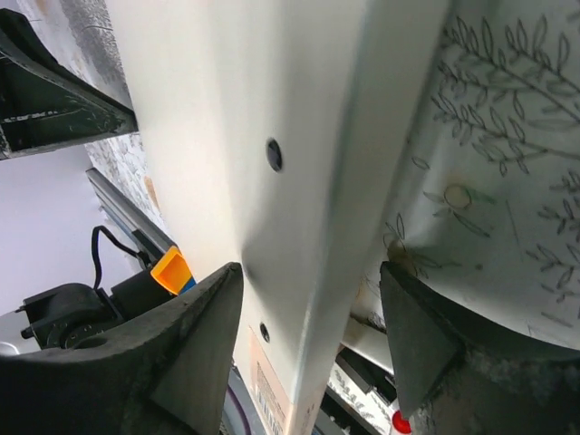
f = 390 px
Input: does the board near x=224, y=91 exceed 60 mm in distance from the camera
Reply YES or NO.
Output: YES
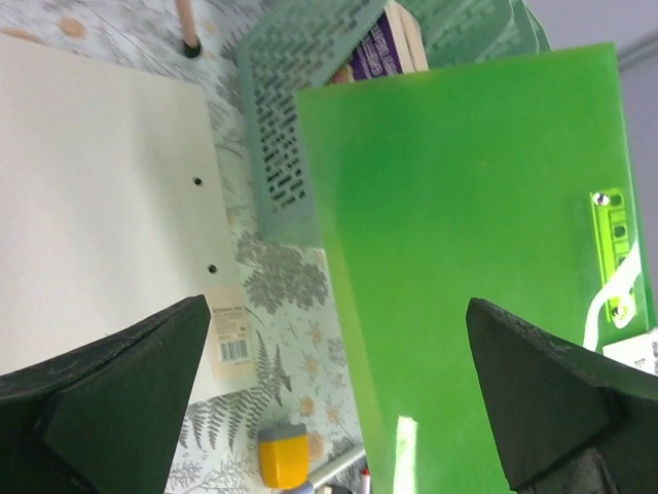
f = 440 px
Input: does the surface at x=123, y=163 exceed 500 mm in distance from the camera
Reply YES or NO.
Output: NO
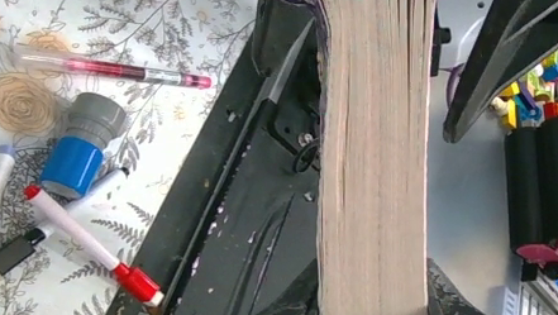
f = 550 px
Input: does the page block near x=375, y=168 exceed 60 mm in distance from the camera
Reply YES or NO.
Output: YES
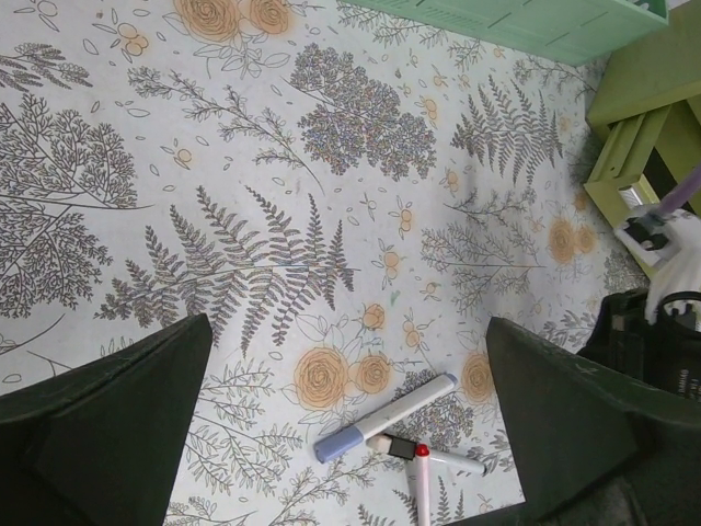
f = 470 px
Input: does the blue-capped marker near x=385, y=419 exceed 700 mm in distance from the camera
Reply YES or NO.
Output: NO
